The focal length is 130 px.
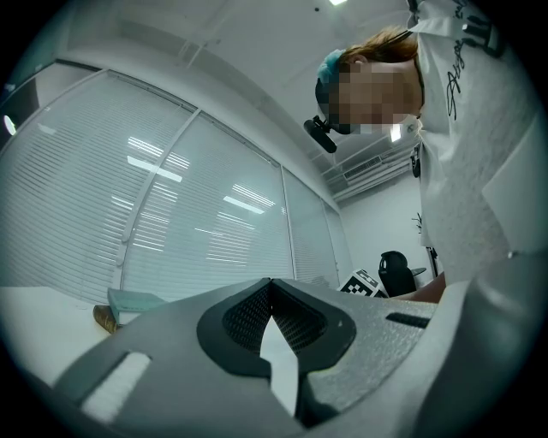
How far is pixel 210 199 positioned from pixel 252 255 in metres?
0.45

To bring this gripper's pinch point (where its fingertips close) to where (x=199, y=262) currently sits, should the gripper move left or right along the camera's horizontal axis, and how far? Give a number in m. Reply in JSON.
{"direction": "left", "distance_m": 0.377}

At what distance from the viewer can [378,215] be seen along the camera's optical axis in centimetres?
254.8

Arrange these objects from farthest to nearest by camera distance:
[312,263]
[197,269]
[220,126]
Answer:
[312,263] > [220,126] > [197,269]

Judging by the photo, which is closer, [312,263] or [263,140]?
[312,263]

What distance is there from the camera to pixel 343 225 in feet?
10.10

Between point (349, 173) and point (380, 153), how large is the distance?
1051 millimetres

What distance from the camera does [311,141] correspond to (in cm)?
247.1

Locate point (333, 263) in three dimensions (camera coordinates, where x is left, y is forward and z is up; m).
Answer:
(-0.906, 1.727, -0.761)

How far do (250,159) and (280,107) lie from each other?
141.6 cm

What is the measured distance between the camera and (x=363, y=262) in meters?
2.42

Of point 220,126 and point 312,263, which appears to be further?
point 312,263

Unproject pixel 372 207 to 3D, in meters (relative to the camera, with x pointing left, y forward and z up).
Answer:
(-2.463, 2.709, 0.137)

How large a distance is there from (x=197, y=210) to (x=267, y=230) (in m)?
0.54

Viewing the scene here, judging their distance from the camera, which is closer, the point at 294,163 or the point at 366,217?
the point at 294,163

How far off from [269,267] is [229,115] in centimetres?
161.3

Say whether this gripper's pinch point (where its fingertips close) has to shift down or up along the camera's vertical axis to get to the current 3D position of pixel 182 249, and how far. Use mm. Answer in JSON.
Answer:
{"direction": "down", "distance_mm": 124}

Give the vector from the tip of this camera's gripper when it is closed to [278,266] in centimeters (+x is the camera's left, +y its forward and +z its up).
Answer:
(-3.9, 83.5, -36.2)

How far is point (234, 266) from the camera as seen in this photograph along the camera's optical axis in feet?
2.29

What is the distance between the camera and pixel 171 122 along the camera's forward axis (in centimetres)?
68.2

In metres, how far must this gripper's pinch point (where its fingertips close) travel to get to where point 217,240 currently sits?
0.67

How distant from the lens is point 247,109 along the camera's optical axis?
1.58 m

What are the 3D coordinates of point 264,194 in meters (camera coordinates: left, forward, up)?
(0.077, 1.160, 0.169)

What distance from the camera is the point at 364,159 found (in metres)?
2.69

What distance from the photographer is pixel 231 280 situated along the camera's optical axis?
0.65 metres

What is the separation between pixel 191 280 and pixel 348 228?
336.4 cm

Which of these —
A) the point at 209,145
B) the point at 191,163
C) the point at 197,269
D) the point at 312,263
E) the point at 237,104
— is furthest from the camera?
the point at 237,104
